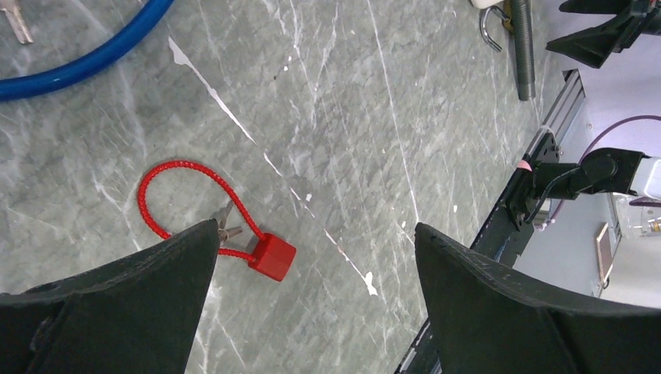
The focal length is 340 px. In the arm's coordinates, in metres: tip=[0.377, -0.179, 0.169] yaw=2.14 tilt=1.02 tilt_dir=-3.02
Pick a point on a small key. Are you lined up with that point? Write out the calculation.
Small key: pixel (21, 34)
Spot straight below the gripper: (214, 208)
Error right in the picture ≈ -0.119 m
Error up in the picture ≈ 0.109 m
Picture right, in the arm's axes = (cos(yaw), sin(yaw)) = (cos(2.14), sin(2.14)) = (-0.539, 0.842)
Picture up, in the arm's axes = (-sin(yaw), cos(yaw)) = (-0.842, -0.539)
Move = error right · picture right + error up · picture up = -0.119 · (-0.539, 0.842) + 0.109 · (-0.842, -0.539) = (-0.028, -0.159) m
Goal = tip + move = (0.377, -0.179) + (-0.028, -0.159) = (0.349, -0.338) m
Distance to move = √((-0.028)² + (-0.159)²) = 0.161 m
Lined up (within 0.02 m)? 0.161 ≥ 0.02, so no
